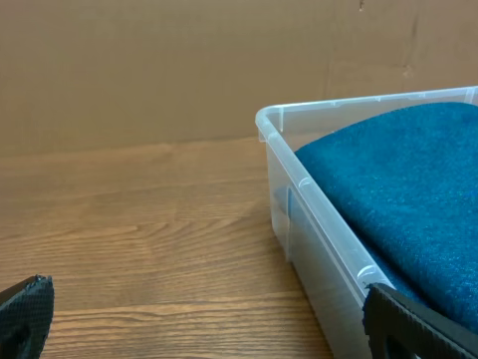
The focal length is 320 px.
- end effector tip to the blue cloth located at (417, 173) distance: 21 centimeters
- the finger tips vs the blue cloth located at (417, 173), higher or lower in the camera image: lower
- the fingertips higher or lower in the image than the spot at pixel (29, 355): higher
